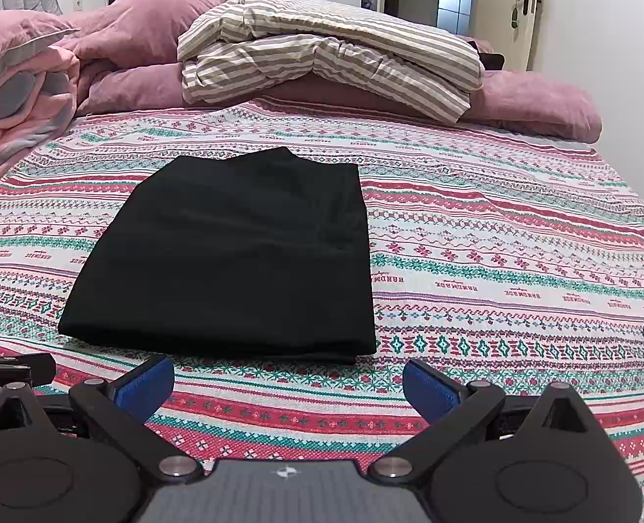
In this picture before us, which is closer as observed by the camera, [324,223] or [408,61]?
[324,223]

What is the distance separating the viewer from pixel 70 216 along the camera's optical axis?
356mm

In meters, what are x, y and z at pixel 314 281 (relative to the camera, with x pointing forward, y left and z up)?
(0.276, 0.005, -0.015)

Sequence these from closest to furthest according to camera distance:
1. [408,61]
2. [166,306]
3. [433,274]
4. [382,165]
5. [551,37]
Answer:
1. [166,306]
2. [433,274]
3. [382,165]
4. [408,61]
5. [551,37]

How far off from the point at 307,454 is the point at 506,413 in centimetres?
13.3

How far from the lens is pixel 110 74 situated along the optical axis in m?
0.653

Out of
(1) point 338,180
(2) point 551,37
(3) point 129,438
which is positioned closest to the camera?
(3) point 129,438

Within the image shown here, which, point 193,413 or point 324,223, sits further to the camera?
point 324,223

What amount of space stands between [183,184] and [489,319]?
1.122ft

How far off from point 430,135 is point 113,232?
20.39 inches

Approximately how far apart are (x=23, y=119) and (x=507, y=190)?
0.839 meters

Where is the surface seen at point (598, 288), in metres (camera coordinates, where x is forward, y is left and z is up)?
(0.306, -0.299, -0.025)

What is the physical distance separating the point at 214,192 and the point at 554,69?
2.044m

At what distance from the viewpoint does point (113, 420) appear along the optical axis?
0.064 m

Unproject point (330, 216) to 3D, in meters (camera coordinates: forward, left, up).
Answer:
(0.346, -0.008, 0.043)

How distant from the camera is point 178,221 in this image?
33.2 centimetres

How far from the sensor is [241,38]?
555 millimetres

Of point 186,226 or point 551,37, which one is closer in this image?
point 186,226

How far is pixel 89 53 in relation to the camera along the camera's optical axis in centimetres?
60.8

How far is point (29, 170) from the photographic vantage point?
0.448 metres

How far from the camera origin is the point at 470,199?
16.32 inches

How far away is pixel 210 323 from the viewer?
0.766 feet

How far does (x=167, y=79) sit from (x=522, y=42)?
204.9cm
